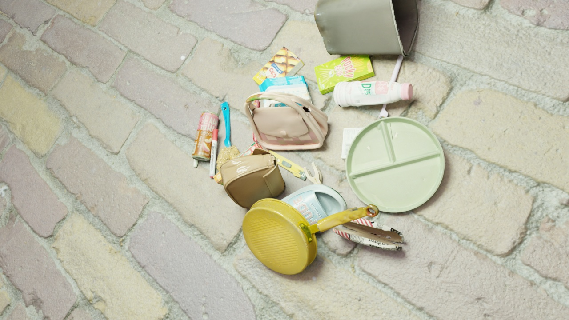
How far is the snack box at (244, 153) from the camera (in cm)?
113.3
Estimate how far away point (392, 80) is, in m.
1.062
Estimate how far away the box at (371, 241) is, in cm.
94.6
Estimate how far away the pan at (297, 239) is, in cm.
93.7
